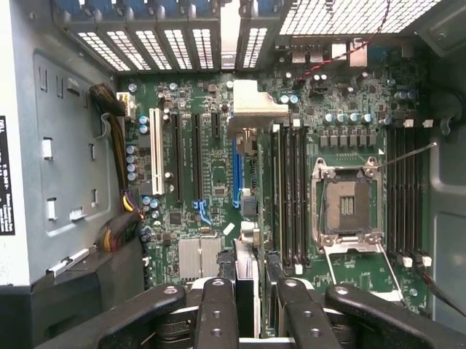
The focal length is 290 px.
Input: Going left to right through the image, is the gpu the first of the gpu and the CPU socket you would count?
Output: Yes.
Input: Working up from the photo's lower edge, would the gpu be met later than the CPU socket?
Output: No.
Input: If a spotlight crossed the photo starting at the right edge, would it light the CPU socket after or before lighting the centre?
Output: Before.
